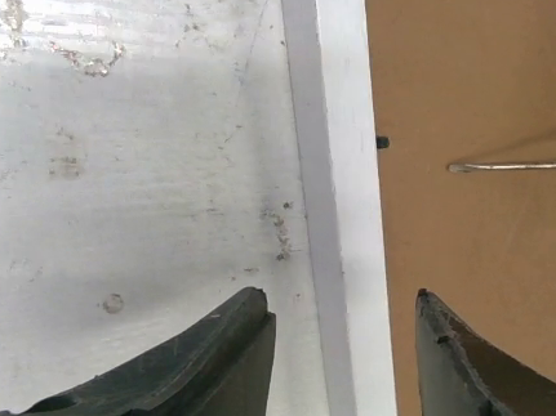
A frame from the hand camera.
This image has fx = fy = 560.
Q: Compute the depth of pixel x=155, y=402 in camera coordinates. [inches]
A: 3.0 inches
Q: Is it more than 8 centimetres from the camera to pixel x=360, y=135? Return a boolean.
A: true
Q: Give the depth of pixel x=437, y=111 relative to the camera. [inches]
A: 7.9 inches
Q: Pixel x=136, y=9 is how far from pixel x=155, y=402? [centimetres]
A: 13.7 centimetres
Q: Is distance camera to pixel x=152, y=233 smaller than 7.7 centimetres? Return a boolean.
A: false
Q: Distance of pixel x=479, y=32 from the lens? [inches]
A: 7.9 inches
